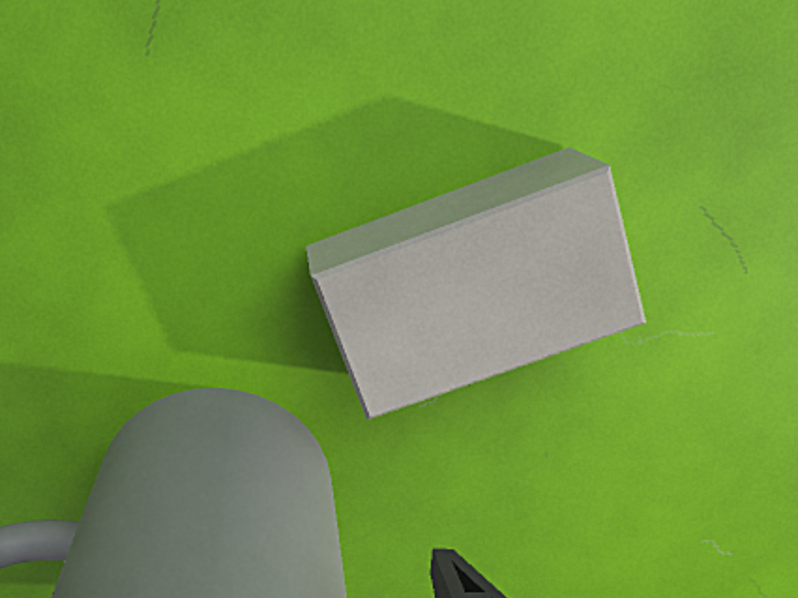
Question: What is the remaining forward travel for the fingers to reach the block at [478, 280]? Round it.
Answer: 0.06 metres.

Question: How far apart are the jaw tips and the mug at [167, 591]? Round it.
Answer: It measures 0.01 metres.

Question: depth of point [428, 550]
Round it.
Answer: Around 0.24 metres.

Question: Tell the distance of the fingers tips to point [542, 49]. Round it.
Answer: That's about 0.14 metres.

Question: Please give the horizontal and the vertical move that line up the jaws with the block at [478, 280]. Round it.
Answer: 0.06 metres to the right and 0.03 metres up, then it's aligned.

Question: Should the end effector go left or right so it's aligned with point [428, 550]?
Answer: For point [428, 550], it's right.

